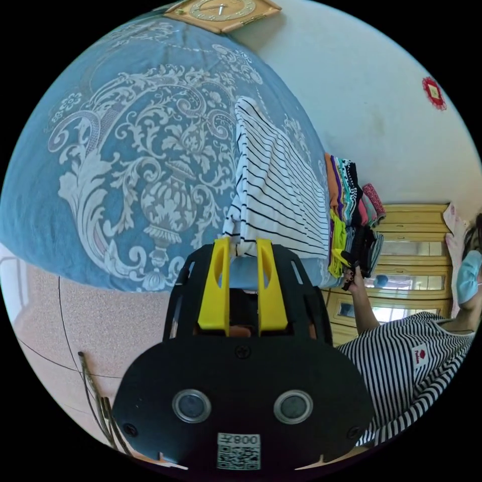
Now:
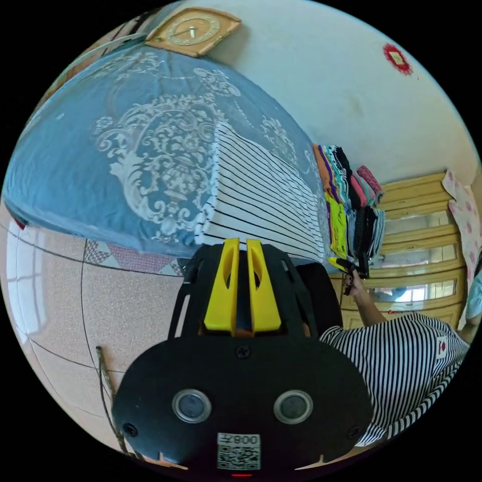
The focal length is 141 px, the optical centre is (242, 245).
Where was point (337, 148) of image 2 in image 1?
[351, 164]
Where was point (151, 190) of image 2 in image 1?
[122, 226]
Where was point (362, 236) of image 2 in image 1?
[358, 255]
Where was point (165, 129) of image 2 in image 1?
[156, 112]
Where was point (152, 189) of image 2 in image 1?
[124, 225]
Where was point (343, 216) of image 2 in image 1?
[344, 236]
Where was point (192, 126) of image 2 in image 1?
[199, 111]
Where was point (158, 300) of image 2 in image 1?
[140, 309]
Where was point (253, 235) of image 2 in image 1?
hidden
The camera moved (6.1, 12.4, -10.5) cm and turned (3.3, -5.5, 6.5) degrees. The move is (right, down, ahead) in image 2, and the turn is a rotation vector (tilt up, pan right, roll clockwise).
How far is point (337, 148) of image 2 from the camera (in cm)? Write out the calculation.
Match in image 1: (351, 164)
Lens distortion: too large to triangulate
Depth ~ 90.1 cm
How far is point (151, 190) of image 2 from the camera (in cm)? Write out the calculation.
Match in image 1: (122, 226)
Lens distortion: too large to triangulate
Depth ~ 26.1 cm
